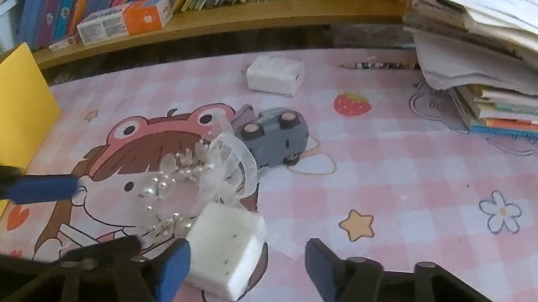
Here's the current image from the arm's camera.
Width of the speckled white eraser at 226,238 please. [millimeters] Number only.
Answer: 47
Please tell me the depth of the cardboard box at 150,14 as seen from the camera. [millimeters] Number only.
Answer: 404
